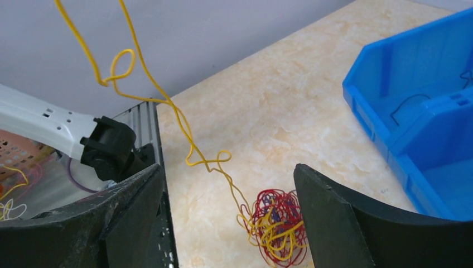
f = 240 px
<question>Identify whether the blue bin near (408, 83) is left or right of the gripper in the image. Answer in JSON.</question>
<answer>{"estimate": "right"}</answer>
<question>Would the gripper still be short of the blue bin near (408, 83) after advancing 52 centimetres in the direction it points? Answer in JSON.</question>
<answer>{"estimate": false}</answer>
